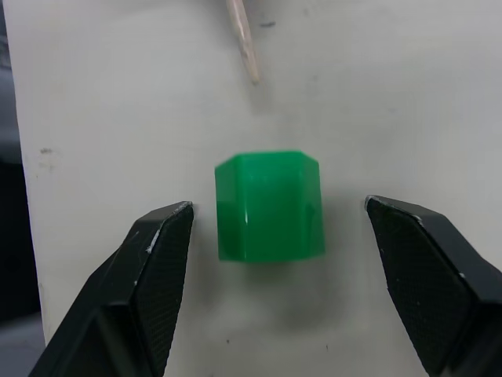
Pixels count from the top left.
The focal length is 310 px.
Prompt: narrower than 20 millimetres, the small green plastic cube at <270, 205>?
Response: no

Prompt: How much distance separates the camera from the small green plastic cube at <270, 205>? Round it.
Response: 8 centimetres

